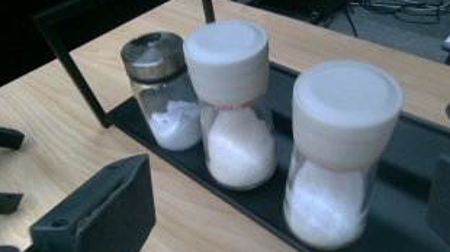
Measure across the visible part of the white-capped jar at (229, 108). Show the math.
Real size ≈ 13.4 cm
Edges: (223, 21), (235, 188)
Apparent size = sqrt((235 - 223)^2 + (188 - 21)^2) = 167 px
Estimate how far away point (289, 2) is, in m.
1.93
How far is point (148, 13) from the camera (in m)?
0.55
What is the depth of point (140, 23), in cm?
52.9
